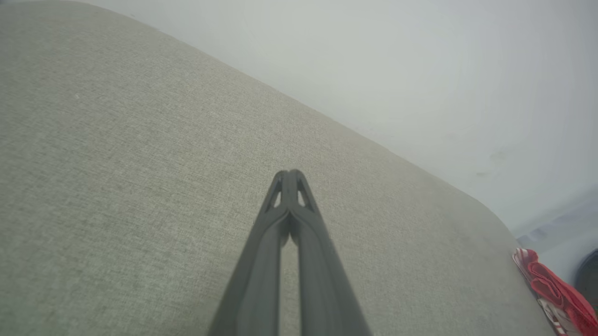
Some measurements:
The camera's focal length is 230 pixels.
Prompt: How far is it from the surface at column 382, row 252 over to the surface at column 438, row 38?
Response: About 52.8cm.

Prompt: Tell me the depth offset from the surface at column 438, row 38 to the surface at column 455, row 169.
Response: 22.4cm more distance.

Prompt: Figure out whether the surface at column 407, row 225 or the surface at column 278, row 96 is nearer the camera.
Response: The nearer one is the surface at column 407, row 225.

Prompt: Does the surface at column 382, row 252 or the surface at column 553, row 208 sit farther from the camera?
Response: It's the surface at column 553, row 208.

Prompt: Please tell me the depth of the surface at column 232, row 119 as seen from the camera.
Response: Depth: 29.1cm.

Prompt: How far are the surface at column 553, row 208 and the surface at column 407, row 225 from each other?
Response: Roughly 99.3cm in a straight line.

